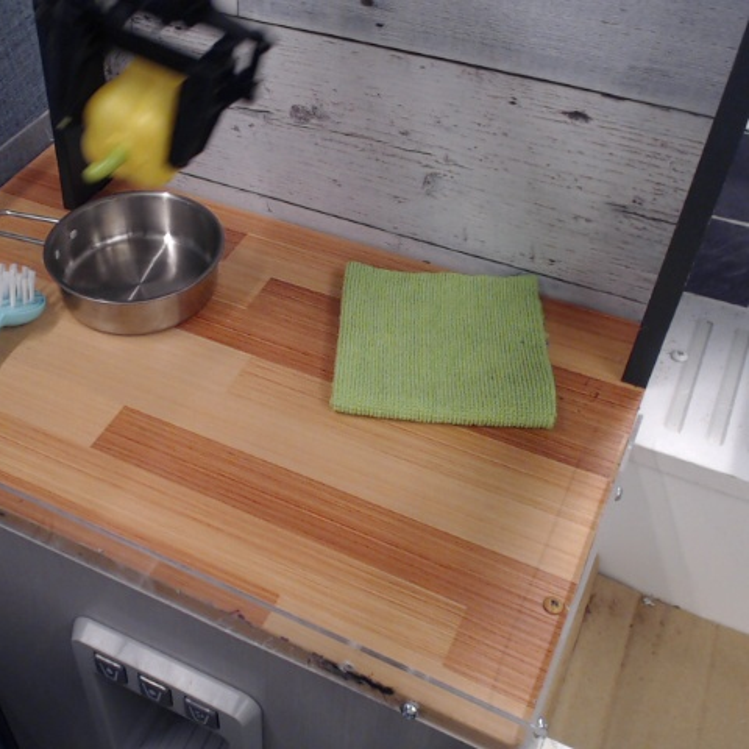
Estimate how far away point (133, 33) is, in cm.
40.6
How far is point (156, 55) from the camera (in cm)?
40.2
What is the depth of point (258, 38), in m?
0.391
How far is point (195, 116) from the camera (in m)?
0.400
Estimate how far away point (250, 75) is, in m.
0.396
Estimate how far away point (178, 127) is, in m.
0.406
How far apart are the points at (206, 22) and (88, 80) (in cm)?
6.5
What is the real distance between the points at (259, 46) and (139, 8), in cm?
5.1
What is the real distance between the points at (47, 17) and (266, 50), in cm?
9.9
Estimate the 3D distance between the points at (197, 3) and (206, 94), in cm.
3.9
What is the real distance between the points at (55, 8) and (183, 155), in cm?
8.2
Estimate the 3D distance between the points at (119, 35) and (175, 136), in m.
0.048
